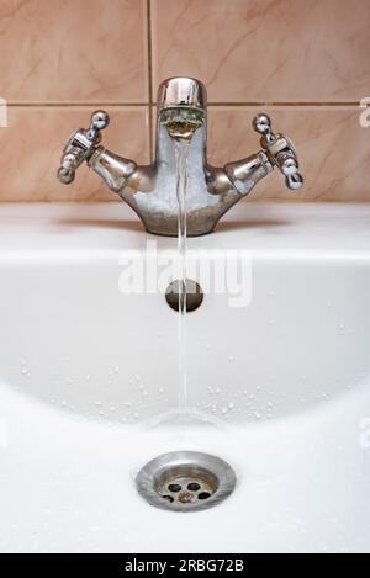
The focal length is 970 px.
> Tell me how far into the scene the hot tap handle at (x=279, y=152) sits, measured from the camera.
The camera's distance to the hot tap handle at (x=279, y=152) comes out to 697 mm.
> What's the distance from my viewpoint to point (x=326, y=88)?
Point (x=326, y=88) sits 799 mm from the camera.
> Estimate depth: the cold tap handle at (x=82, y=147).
The estimated depth of the cold tap handle at (x=82, y=147) from the camera is 701 mm.
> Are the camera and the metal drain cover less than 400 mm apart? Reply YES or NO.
NO.
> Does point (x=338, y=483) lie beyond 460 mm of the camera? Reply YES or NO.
YES.
